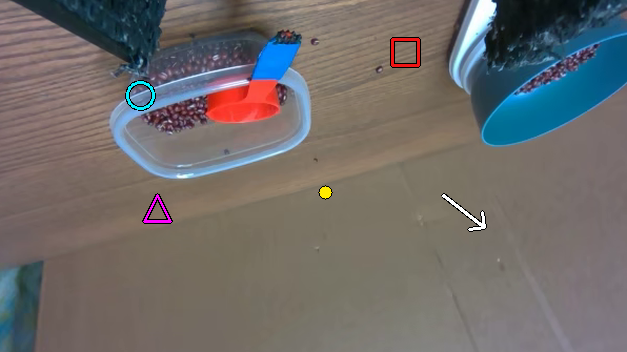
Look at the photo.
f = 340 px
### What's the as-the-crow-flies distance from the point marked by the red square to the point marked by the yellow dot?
Somewhere around 31.7 centimetres.

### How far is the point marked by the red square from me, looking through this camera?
37.9 centimetres from the camera.

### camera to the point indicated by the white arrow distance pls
Close to 59.2 centimetres.

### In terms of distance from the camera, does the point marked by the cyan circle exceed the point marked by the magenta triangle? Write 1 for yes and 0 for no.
0

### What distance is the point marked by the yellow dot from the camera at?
The camera is 63.4 centimetres from the point marked by the yellow dot.

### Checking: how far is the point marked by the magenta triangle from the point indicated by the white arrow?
Around 55.2 centimetres.

